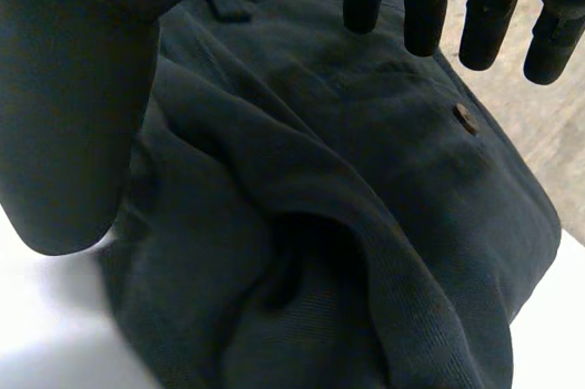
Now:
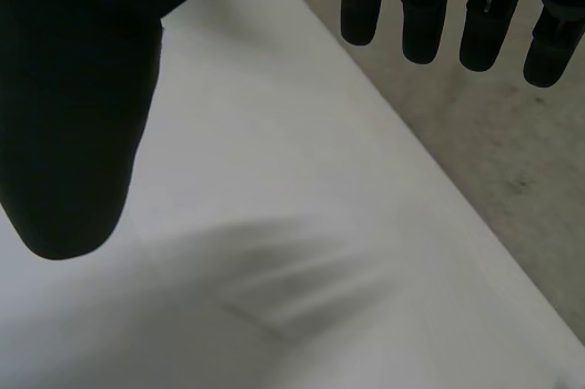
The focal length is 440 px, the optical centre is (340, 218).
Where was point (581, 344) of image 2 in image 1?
out of view
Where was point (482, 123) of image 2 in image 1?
out of view
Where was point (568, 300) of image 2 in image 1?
out of view
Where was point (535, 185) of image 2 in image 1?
out of view
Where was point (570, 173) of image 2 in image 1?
out of view
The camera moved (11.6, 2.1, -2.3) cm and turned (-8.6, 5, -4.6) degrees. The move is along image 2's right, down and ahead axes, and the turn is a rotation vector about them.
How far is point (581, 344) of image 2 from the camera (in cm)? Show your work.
In image 1: out of view, so can't triangulate
Depth: about 59.9 cm
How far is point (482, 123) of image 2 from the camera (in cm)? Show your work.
In image 1: out of view, so can't triangulate
Depth: about 65.0 cm
